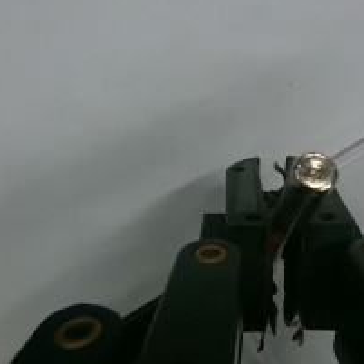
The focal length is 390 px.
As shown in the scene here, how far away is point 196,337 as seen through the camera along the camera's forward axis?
5.6 centimetres

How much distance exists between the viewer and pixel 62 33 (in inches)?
5.95

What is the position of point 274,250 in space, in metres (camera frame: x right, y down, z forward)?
(0.020, 0.014, 0.081)

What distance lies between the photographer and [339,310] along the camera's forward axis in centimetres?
7.7

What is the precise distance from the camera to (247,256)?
80 millimetres

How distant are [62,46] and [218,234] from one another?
0.101 m

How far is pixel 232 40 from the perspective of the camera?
5.68 inches

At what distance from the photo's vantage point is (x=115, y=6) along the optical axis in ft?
0.506

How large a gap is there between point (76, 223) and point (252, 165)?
0.185ft

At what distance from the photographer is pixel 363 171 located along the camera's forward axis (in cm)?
12.1

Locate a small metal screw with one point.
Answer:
[308, 180]

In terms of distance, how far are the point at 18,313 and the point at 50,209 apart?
0.031 metres

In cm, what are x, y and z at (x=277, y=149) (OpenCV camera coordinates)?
(3.2, -1.1, 12.7)

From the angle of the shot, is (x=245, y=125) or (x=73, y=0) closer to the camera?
(x=245, y=125)

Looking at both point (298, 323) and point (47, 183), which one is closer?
point (298, 323)

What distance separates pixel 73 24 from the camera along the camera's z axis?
152 mm

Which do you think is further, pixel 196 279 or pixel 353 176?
pixel 353 176

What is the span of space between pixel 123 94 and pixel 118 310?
71 mm
